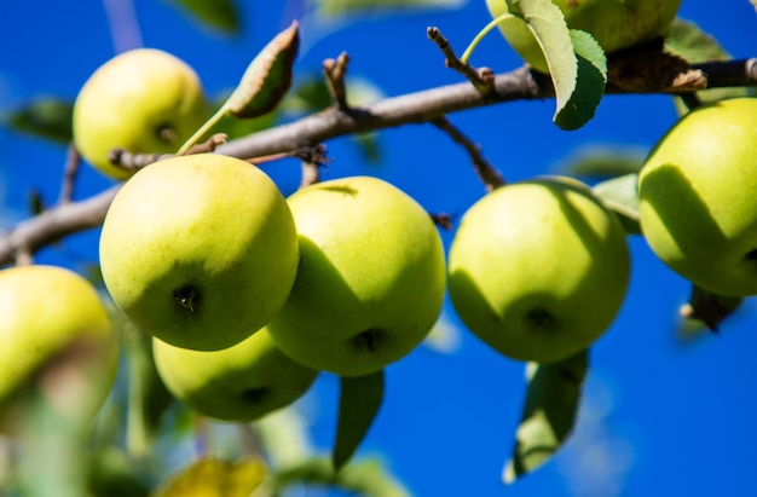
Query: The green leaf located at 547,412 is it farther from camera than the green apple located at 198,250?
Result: yes
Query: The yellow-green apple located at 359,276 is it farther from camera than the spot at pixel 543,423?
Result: no
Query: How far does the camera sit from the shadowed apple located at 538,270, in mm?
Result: 527
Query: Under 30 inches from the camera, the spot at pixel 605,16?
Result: yes
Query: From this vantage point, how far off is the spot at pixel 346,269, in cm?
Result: 49.6
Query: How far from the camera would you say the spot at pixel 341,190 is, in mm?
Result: 513
